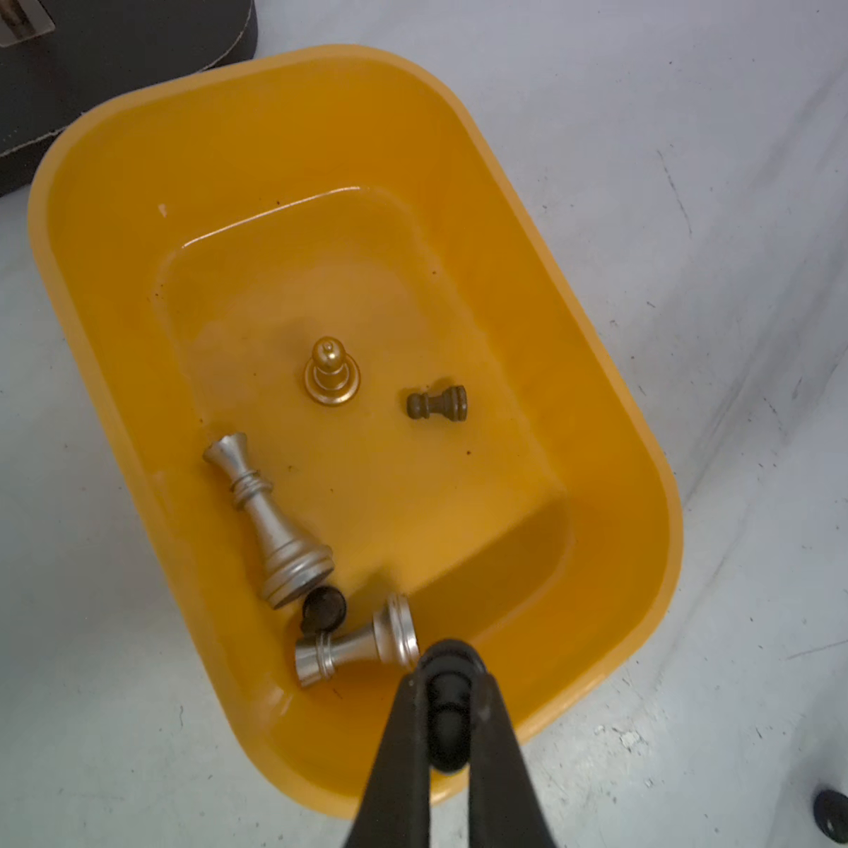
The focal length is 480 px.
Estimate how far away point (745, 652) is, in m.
0.233
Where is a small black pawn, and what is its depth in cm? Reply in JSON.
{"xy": [449, 723], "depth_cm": 8.6}
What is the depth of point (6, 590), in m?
0.179
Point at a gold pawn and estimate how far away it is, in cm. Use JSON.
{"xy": [331, 374], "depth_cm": 20.1}
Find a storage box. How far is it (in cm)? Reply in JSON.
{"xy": [90, 307], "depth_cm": 15.6}
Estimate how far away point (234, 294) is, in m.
0.216
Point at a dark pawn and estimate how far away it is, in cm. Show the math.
Location: (436, 403)
Edge pixels: (406, 403), (468, 403)
Size in pixels = 468 − 406 = 62 px
Actual size ≈ 2.8 cm
Depth = focal length × actual size / size in pixels = 480 × 2.8 / 62 = 21.7 cm
